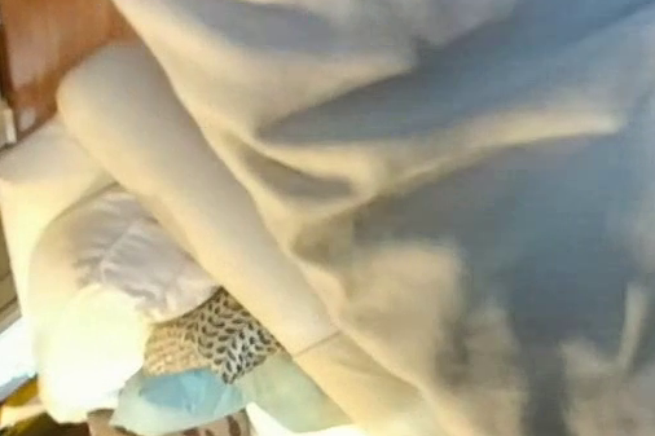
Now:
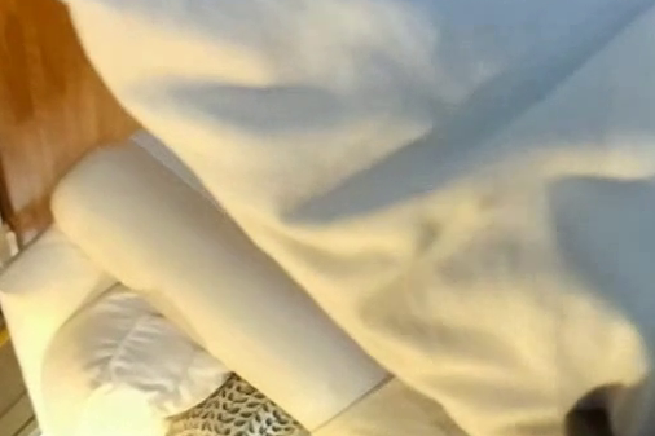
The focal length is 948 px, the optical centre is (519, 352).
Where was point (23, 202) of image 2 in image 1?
[24, 80]
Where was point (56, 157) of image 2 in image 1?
[62, 40]
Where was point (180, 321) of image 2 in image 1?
[174, 230]
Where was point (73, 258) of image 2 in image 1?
[73, 152]
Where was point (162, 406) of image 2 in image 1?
[148, 312]
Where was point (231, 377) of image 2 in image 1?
[219, 291]
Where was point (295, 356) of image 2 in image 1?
[285, 279]
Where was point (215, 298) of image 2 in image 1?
[212, 211]
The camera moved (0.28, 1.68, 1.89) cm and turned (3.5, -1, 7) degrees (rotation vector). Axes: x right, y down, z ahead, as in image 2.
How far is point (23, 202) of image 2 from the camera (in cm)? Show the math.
Same point in image 1: (24, 80)
Lens distortion: small
Corrected for the turn = (24, 80) rotated by (-3.5, 1, -7) degrees = (26, 203)
Disparity in x = 26 - 23 = 3 px, too small to triangulate
Estimated depth ≈ 428.9 cm
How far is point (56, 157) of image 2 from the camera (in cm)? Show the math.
Same point in image 1: (62, 40)
Lens distortion: small
Corrected for the turn = (62, 40) rotated by (-3.5, 1, -7) degrees = (59, 160)
Disparity in x = 59 - 56 = 3 px, too small to triangulate
Estimated depth ≈ 366.8 cm
